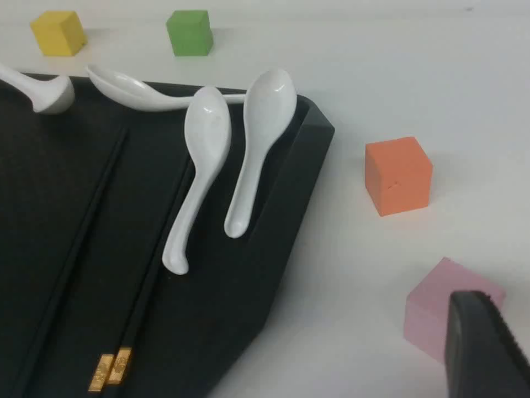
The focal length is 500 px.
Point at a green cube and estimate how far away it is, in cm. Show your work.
Position in the image: (189, 21)
Endpoints: (168, 33), (211, 32)
Size in the image = √((211 - 168)² + (33 - 32)²) = 43 px
Actual size ≈ 4.5 cm
Distance from the camera = focal length × actual size / size in the image = 500 × 4.5 / 43 = 52.3 cm
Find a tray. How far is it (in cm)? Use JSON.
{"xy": [186, 319], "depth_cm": 27.3}
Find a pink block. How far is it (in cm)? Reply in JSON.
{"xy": [449, 278], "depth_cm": 24.1}
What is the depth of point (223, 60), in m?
0.52
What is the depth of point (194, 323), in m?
0.27
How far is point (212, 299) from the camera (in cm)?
28.1
